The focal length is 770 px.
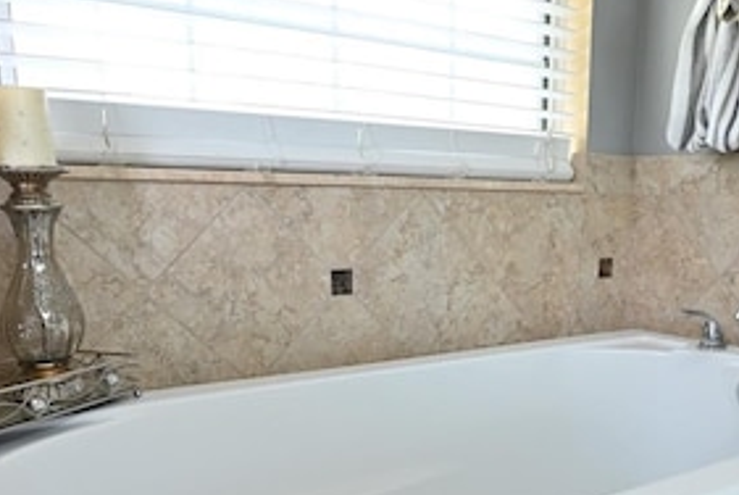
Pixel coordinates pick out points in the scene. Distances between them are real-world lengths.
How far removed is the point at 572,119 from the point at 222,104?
0.99m

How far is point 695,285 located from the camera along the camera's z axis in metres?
2.01

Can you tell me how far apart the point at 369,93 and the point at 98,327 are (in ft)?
2.54

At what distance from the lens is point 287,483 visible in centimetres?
150

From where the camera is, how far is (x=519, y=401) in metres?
1.79

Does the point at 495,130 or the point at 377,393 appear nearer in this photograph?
the point at 377,393

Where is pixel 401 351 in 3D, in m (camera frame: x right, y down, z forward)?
(0.08, 0.25, 1.84)

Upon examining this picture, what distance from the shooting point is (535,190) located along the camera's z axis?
79.9 inches

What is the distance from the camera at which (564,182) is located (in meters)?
2.11

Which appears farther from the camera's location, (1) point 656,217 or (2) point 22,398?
(1) point 656,217

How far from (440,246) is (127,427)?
85cm

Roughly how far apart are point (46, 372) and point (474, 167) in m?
1.07

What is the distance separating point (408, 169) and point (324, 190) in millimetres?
233

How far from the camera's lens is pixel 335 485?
155 centimetres

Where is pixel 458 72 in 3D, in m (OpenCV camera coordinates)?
(0.24, -0.42, 1.98)

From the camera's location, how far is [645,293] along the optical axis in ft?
7.03

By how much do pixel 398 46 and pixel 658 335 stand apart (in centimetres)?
103

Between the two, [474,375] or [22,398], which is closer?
[22,398]

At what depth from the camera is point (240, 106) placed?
171cm

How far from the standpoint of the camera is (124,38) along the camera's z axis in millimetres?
1613

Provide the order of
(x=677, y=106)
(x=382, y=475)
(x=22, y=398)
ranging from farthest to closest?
(x=677, y=106) → (x=382, y=475) → (x=22, y=398)

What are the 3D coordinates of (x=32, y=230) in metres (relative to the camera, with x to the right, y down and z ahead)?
(-0.53, -0.02, 1.35)

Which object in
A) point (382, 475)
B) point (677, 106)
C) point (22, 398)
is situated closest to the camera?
point (22, 398)
